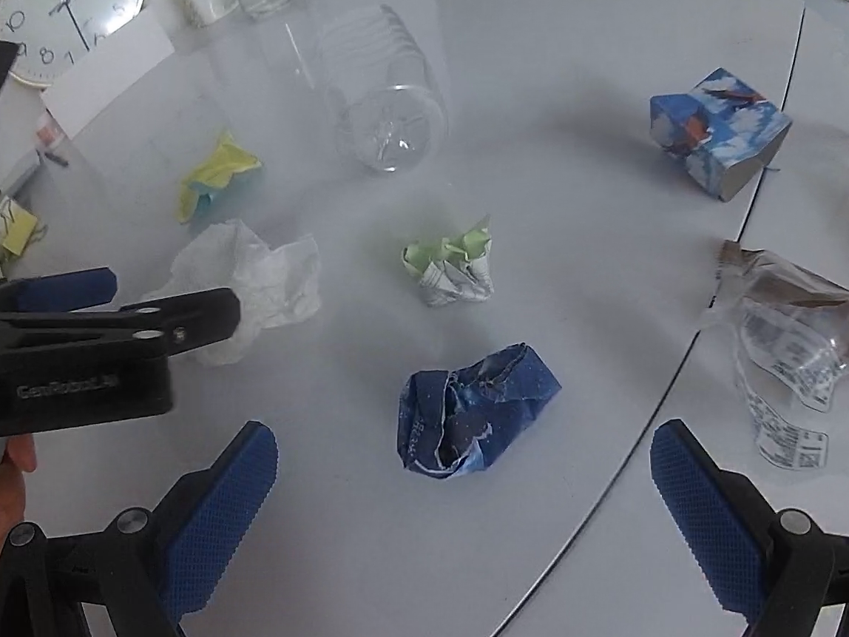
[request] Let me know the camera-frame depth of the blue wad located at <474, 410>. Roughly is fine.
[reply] approx. 133 mm
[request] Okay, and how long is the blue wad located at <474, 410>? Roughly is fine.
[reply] approx. 54 mm
